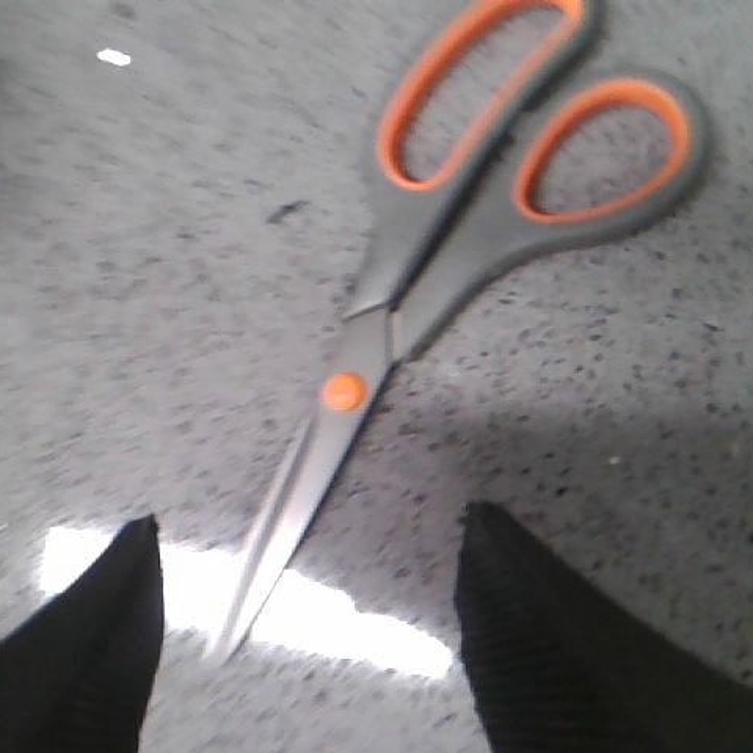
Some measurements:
gripper advance to level with the scissors at [435, 267]: 93 mm
the scissors at [435, 267] in-plane TCP correction: 31 mm right and 24 mm up
